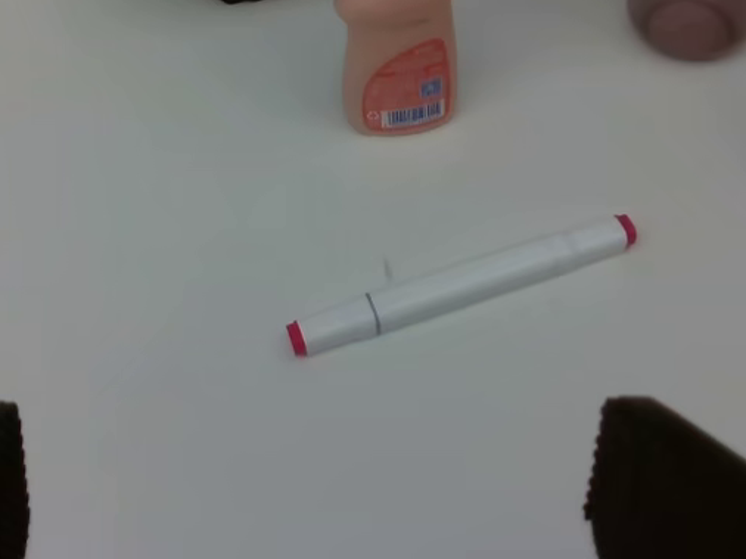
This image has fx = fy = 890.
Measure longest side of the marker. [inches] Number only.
6.1
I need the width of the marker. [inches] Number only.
0.7
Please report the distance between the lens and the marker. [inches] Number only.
15.1
